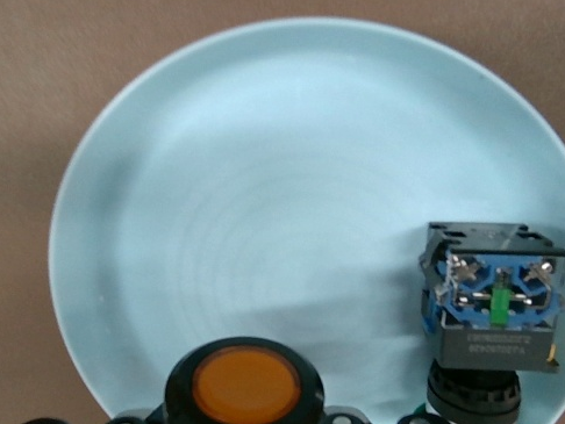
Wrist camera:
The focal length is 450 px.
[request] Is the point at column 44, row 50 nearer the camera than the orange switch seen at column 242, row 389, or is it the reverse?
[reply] the orange switch seen at column 242, row 389
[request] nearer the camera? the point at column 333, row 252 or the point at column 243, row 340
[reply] the point at column 243, row 340
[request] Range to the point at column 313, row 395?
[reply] approx. 0.10 m
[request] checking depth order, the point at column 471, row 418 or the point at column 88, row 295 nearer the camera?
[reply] the point at column 471, row 418
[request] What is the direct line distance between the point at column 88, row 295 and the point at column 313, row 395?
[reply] approx. 0.10 m
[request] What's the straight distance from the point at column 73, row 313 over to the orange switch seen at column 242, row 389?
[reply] approx. 0.09 m
